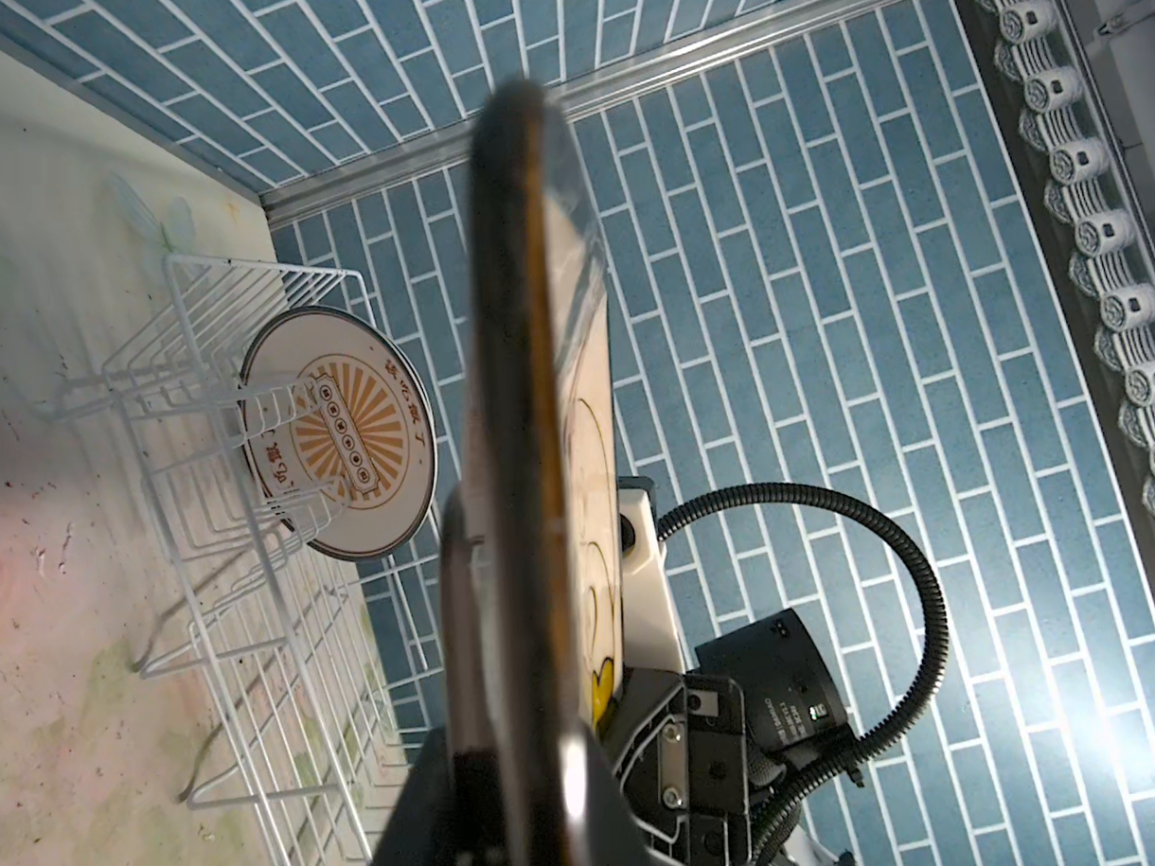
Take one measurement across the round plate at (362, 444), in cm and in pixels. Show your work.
True span ≈ 19.1 cm
Edges: (331, 309), (348, 559)
Apparent span = sqrt((348 - 331)^2 + (559 - 309)^2) = 251 px
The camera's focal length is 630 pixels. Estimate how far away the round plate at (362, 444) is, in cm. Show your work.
Depth = focal length * true span / apparent span = 630 * 19.1 / 251 = 47.9 cm
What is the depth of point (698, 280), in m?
0.750
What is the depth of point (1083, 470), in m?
0.693
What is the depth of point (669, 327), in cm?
75.3
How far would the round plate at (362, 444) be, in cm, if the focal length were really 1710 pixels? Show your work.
Depth = focal length * true span / apparent span = 1710 * 19.1 / 251 = 130.1 cm
